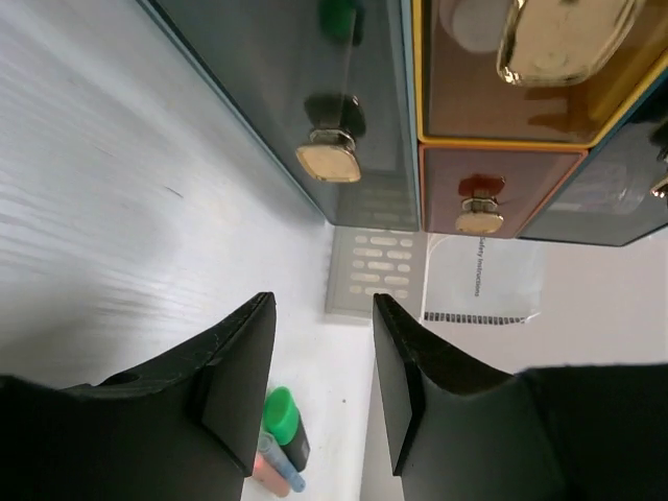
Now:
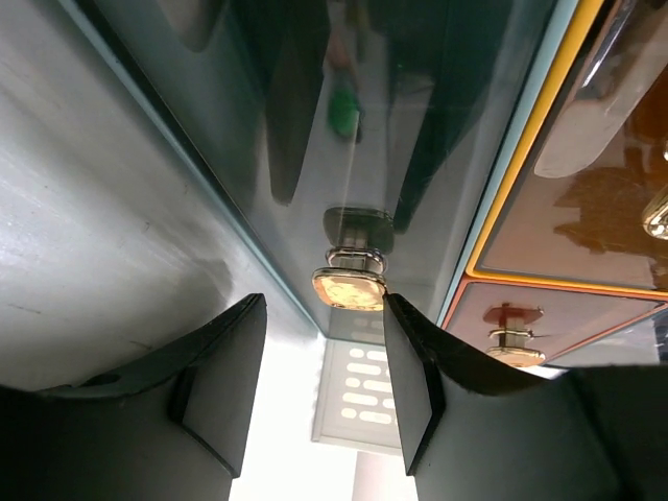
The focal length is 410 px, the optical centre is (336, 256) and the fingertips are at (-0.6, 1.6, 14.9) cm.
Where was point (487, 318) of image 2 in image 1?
[459, 191]
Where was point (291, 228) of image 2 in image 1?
[287, 118]
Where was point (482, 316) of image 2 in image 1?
[454, 189]
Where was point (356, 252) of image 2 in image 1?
[330, 130]
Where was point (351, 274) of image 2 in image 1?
[328, 148]
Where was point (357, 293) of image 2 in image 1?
[335, 166]
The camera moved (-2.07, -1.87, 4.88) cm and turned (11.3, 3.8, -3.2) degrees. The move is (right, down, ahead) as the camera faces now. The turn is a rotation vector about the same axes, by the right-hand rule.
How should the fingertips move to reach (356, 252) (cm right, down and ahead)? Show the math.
In image 1: (330, 130)
Lens distortion: small
Corrected for the turn = (330, 130) rotated by (-11.3, -3.8, 3.2) degrees = (308, 213)
Shift in x = 308 − 356 = -48 px
Pixels from centre = 308 − 336 = -28 px
Depth = (focal length × move right − pixels from centre × move ahead) / shift = (410 × (-2.07) − (-28) × 4.88) / (-48) = (-848.7 − (-136.64)) / (-48) = -712.06 / (-48) = 14.8 cm
Right of the camera = (x − centre x) × depth / focal length = (356 − 336) × 14.8 / 410 = 0.7 cm
Down from the camera = (y − centre y) × depth / focal length = (252 − 256) × 14.8 / 410 = -0.1 cm
Offset = (right, down, depth) − fingertips = (0.7, -0.1, 14.8) − (-0.6, 1.6, 14.9) = (1.3, -1.7, -0.1) cm
Between the fingers? maybe
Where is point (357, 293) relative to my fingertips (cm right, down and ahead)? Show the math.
In image 1: (335, 166)
Lens distortion: small
Corrected for the turn = (335, 166) rotated by (-11.3, -3.8, 3.2) degrees = (311, 247)
Shift in x = 311 − 357 = -46 px
Pixels from centre = 311 − 336 = -25 px
Depth = (focal length × move right − pixels from centre × move ahead) / shift = (410 × (-2.07) − (-25) × 4.88) / (-46) = (-848.7 − (-122)) / (-46) = -726.7 / (-46) = 15.8 cm
Right of the camera = (x − centre x) × depth / focal length = (357 − 336) × 15.8 / 410 = 0.8 cm
Down from the camera = (y − centre y) × depth / focal length = (293 − 256) × 15.8 / 410 = 1.4 cm
Offset = (right, down, depth) − fingertips = (0.8, 1.4, 15.8) − (-0.6, 1.6, 14.9) = (1.4, -0.2, 0.9) cm
Between the fingers? maybe
